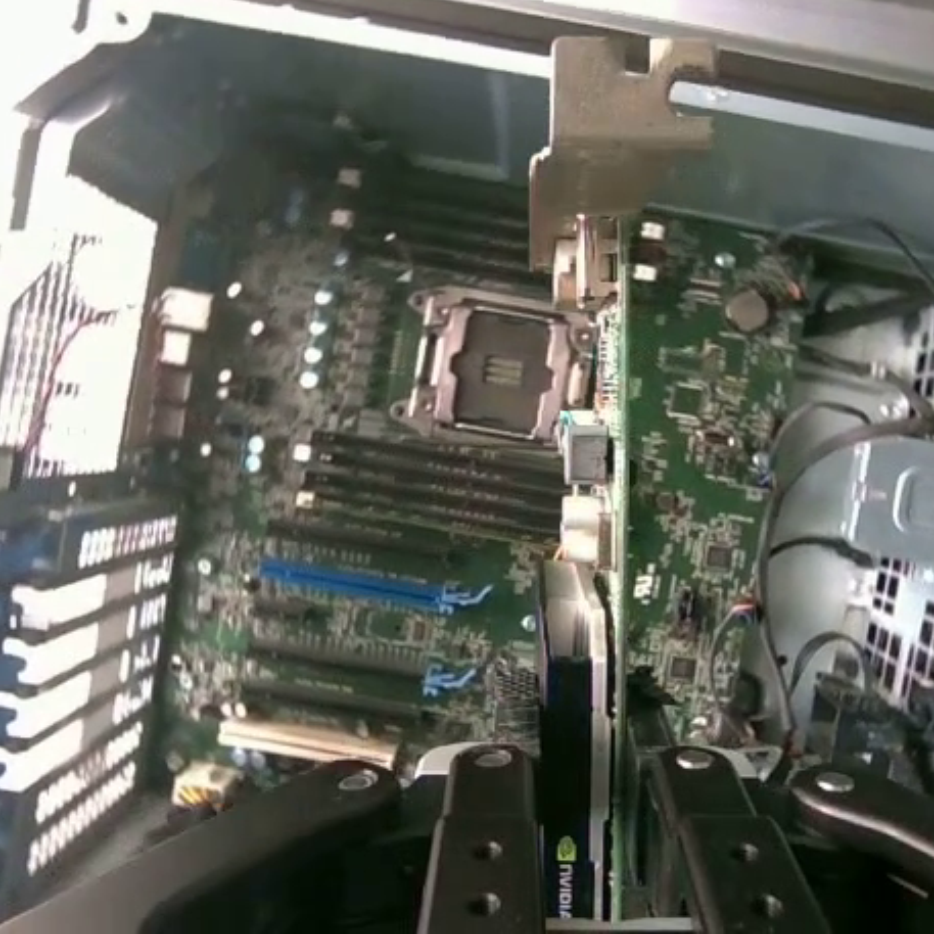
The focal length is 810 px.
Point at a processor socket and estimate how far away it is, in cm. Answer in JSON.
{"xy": [505, 362], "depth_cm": 39.8}
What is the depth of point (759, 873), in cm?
7.7
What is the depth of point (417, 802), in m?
0.102
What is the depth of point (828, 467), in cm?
40.4
